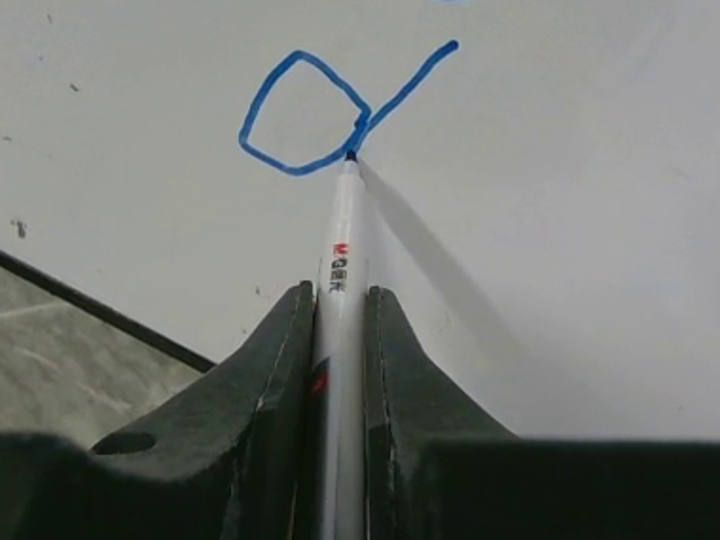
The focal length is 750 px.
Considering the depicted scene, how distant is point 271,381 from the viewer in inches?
3.94

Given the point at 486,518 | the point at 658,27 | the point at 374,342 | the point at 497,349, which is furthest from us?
the point at 497,349

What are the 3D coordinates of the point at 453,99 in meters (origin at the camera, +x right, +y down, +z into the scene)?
(0.022, -0.040, 0.174)

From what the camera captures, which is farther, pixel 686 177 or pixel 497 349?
pixel 497 349

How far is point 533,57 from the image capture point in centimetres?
16.6

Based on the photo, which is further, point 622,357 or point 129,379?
point 129,379

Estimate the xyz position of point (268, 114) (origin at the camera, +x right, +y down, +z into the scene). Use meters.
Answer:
(-0.023, -0.039, 0.187)

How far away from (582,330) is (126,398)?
160 millimetres

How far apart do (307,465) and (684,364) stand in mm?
125

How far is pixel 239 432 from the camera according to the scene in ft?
0.269

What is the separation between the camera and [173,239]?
21.2 cm

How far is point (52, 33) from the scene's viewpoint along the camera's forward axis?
0.189 metres

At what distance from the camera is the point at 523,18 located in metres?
0.162

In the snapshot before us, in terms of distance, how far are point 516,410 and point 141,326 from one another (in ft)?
0.378

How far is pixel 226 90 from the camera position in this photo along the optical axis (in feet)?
0.611

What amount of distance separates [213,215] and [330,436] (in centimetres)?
10.6

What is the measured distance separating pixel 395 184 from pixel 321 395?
0.080 metres

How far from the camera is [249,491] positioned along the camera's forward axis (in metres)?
0.074

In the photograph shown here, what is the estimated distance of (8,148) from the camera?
0.687 ft

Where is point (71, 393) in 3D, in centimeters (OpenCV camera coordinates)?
(-10.2, 4.3, 26.8)

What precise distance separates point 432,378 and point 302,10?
0.349 feet

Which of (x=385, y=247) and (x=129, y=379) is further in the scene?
(x=129, y=379)

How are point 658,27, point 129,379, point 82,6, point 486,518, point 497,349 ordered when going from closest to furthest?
point 486,518 → point 658,27 → point 82,6 → point 497,349 → point 129,379
